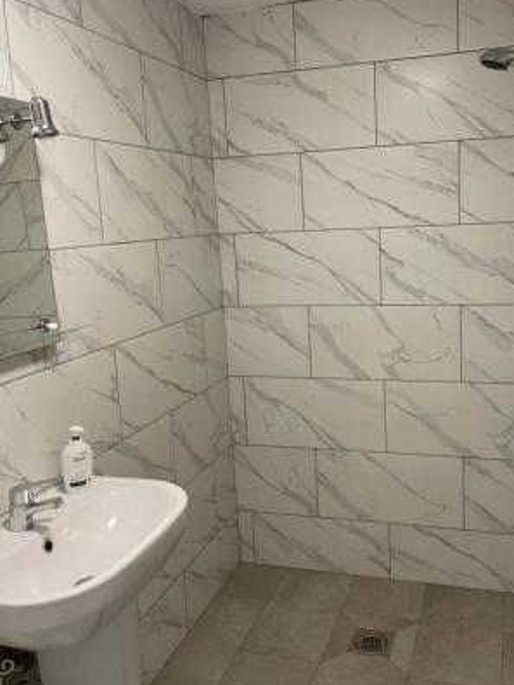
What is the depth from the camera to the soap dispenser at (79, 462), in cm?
178.0
